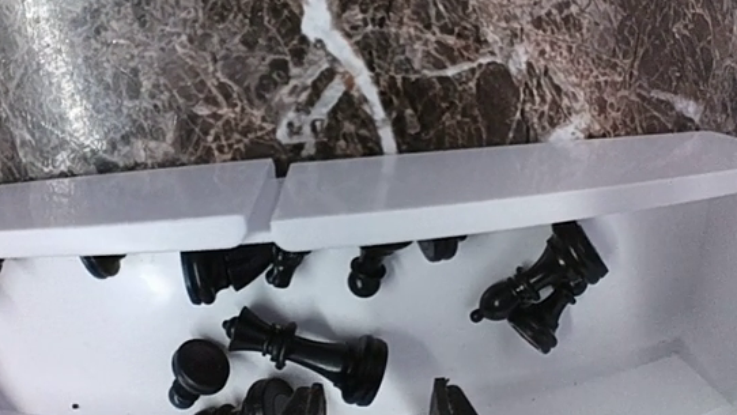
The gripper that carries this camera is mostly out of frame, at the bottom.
Q1. how far do I still have to push forward to be even with the black chessmen at <354, 366>
Measure in centimetres.
A1. The black chessmen at <354, 366> is 1.3 centimeters ahead.

Q2. L/R offset to the white tray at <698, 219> from the tips? Measure in centimetres.
A2. Estimate: 10.2 centimeters right.

Q3. find the forward offset of the white tray from the fingertips along the gripper's pointing direction
Measure in centimetres.
A3. Looks like 4.3 centimeters.

Q4. The black chessmen at <354, 366>, left or right of the fingertips, and how much? Measure in centimetres.
A4. Should be 0.6 centimeters left.

